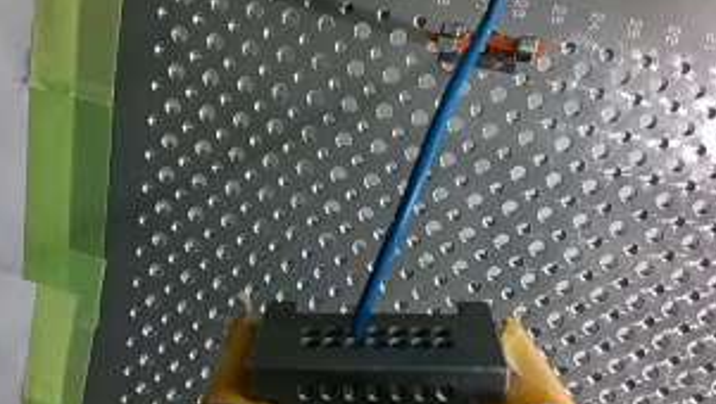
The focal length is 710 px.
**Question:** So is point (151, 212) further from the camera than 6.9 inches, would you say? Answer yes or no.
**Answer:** yes

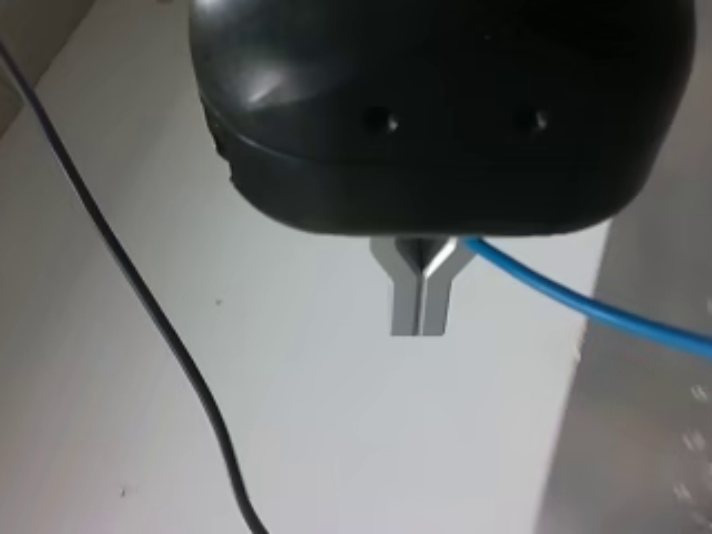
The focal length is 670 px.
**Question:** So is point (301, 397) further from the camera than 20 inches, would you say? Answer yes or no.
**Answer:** yes

